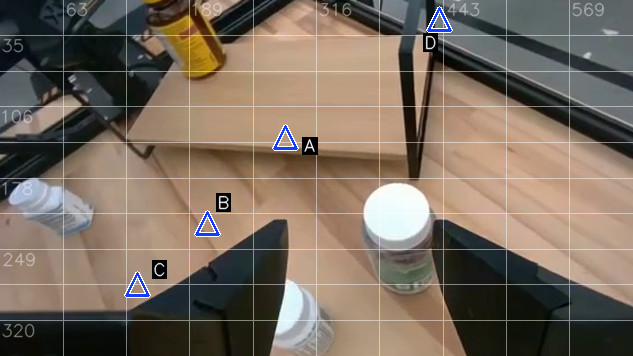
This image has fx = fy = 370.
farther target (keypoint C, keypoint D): Keypoint D
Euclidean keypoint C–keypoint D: 191.7 centimetres
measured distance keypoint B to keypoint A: 14.4 centimetres
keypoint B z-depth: 46.2 centimetres
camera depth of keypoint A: 44.4 centimetres
